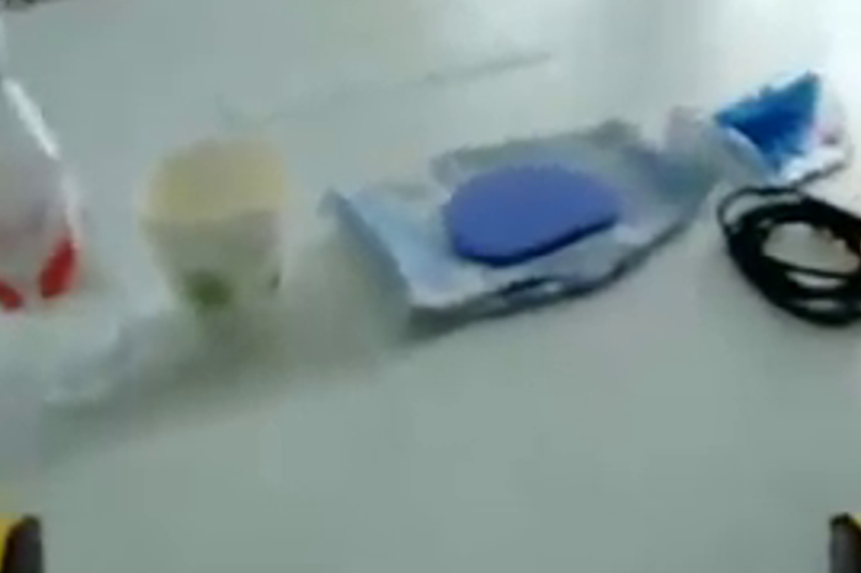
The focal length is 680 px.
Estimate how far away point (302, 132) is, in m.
0.48
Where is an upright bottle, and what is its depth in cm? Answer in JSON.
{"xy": [4, 174], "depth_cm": 21.1}
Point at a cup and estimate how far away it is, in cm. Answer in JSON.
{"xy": [222, 222], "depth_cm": 25.8}
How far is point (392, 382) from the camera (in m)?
0.29
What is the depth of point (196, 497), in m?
0.24
